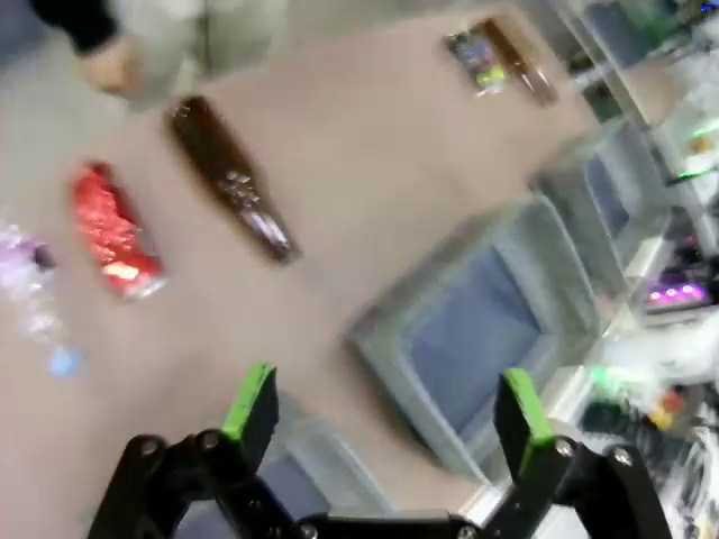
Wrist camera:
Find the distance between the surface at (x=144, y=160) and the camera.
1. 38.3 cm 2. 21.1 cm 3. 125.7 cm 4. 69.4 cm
1
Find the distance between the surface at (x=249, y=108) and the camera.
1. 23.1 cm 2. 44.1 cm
2
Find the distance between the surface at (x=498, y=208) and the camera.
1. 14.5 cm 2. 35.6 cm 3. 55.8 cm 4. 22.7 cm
3
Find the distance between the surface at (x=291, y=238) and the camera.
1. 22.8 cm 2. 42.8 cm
2
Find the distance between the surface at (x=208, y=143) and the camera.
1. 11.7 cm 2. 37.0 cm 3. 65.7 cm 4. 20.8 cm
2
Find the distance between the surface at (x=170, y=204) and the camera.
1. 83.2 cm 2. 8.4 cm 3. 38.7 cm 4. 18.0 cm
3
